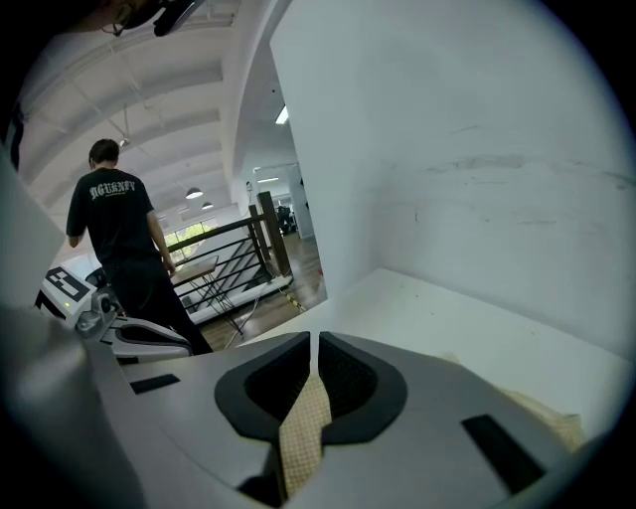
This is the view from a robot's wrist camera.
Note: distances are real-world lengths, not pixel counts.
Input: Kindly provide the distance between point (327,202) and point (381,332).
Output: 53.3 cm
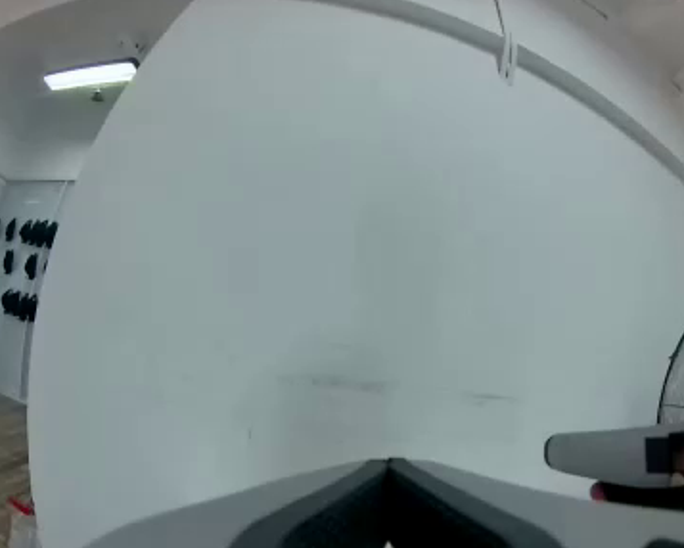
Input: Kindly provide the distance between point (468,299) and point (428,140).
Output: 39.6 cm
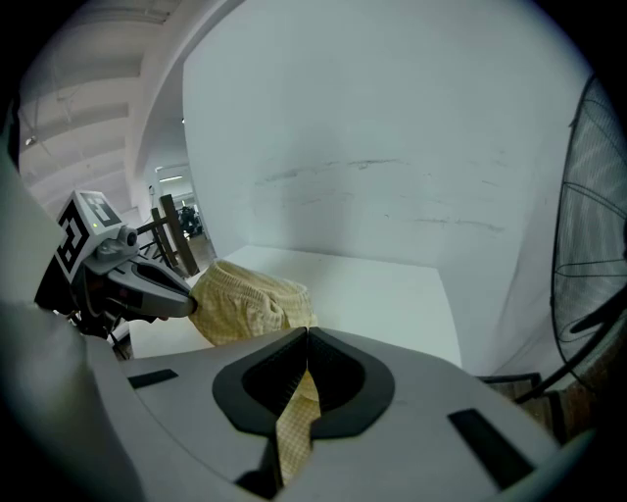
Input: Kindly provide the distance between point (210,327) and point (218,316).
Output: 2.3 cm
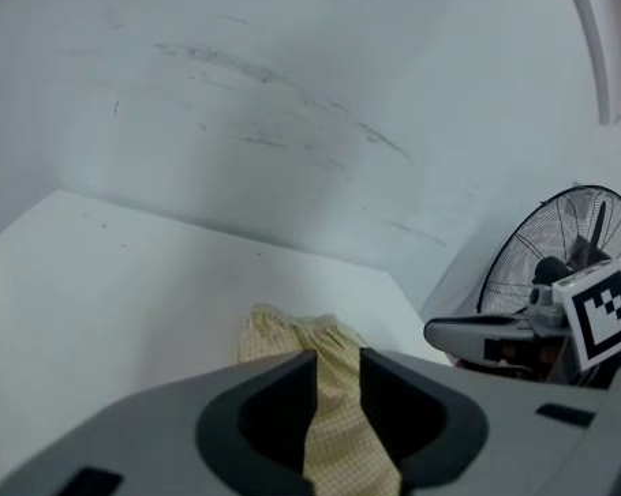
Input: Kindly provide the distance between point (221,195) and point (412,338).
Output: 47.0 cm
